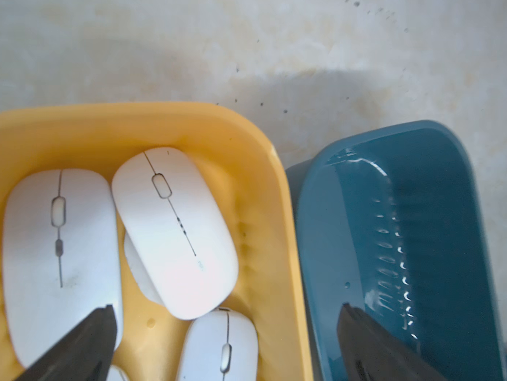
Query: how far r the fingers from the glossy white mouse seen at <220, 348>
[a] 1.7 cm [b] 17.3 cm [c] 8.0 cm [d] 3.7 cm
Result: [c]
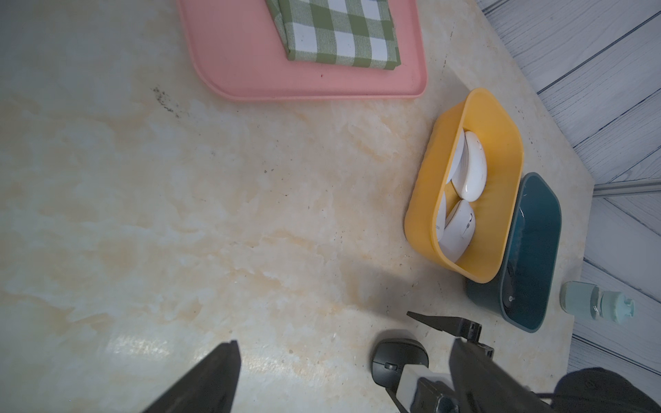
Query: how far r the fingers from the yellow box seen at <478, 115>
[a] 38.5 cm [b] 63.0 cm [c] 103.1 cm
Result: [a]
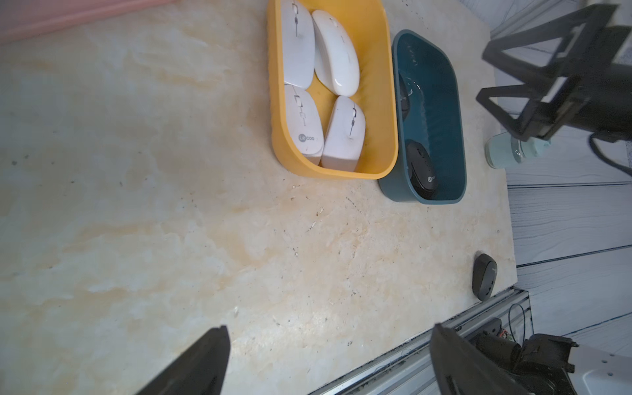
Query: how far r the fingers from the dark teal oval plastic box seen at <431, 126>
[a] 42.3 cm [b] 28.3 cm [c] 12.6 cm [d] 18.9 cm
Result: [a]
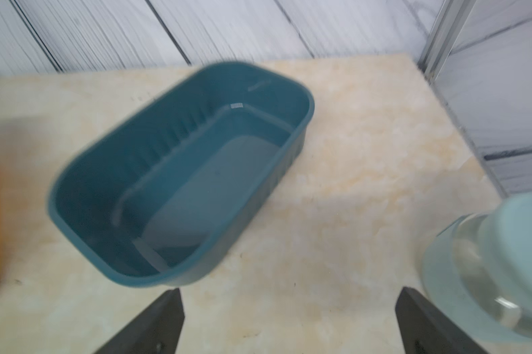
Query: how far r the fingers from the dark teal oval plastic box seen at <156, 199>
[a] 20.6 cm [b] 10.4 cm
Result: [a]
